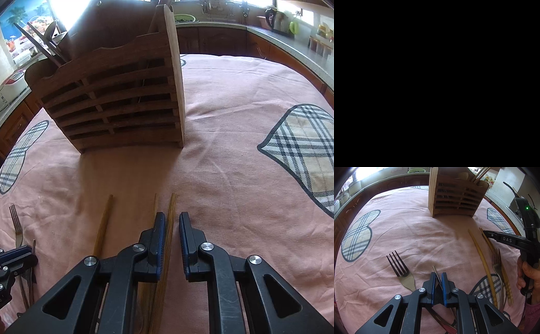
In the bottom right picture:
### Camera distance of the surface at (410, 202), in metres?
0.243

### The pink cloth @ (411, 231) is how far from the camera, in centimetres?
17.9

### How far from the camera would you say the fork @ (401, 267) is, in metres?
0.139

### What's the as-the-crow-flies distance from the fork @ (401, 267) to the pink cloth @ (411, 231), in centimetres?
9.0

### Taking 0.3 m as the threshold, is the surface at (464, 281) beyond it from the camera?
No.

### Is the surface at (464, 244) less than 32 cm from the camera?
Yes.

